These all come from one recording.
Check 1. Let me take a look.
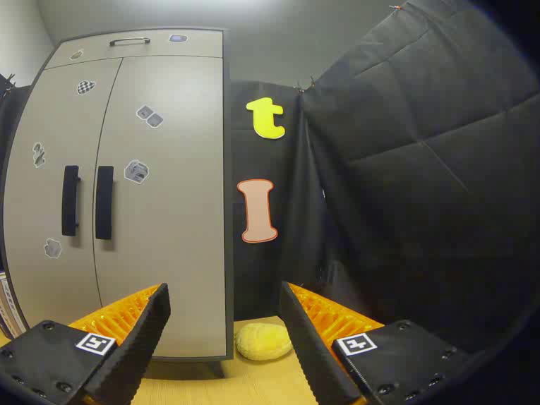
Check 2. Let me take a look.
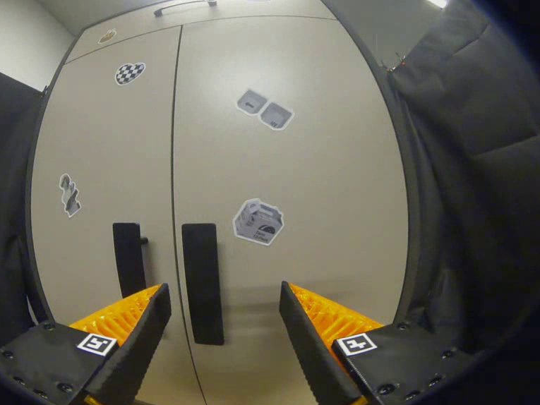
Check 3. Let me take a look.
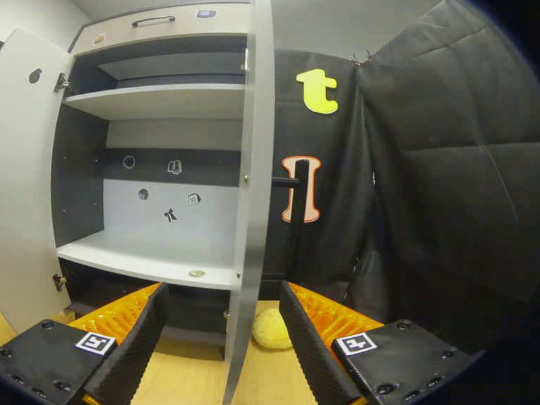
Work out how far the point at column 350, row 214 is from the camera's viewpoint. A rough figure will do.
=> 47 cm
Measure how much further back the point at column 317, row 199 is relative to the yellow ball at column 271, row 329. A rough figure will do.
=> 20 cm
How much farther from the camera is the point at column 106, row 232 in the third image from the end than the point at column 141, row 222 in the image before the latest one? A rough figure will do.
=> 10 cm
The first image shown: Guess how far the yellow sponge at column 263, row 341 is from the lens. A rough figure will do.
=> 59 cm
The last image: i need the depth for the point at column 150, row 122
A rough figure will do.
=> 38 cm
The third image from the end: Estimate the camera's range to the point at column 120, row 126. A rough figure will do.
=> 35 cm
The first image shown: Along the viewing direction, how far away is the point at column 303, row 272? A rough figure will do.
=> 102 cm
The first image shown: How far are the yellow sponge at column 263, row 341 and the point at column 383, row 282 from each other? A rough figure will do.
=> 47 cm
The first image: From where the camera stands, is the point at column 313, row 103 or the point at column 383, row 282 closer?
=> the point at column 383, row 282
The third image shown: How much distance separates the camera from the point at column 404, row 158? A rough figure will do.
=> 34 cm
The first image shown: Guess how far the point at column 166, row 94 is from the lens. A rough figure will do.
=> 39 cm
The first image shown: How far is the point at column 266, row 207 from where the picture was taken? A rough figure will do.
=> 104 cm
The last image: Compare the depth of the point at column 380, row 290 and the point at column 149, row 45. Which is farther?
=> the point at column 380, row 290
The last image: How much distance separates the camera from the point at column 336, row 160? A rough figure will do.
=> 47 cm
